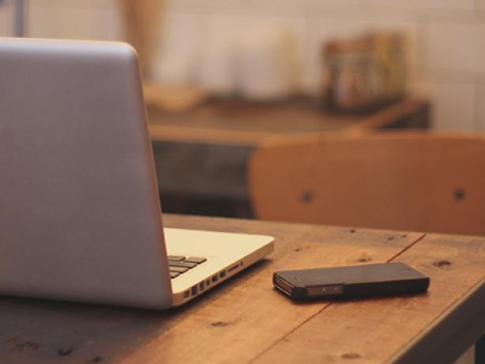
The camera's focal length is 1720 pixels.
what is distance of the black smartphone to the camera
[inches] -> 48.1 in
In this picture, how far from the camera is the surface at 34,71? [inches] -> 45.8 in
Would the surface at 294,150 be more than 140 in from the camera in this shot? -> no
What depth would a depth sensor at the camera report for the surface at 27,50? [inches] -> 45.6 in
